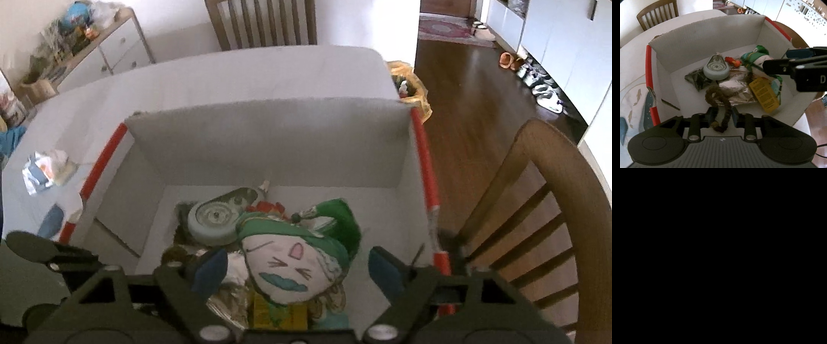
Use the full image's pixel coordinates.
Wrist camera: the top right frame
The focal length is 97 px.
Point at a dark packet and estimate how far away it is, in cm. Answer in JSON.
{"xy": [697, 78], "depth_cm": 17.3}
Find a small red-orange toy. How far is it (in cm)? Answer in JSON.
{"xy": [732, 61], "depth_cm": 19.3}
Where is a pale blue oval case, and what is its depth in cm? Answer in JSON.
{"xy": [716, 69], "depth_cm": 16.4}
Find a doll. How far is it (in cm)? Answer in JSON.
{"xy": [757, 64], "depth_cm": 14.1}
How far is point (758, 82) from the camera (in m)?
0.165
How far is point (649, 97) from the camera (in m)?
0.182
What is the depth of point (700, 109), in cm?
18.0
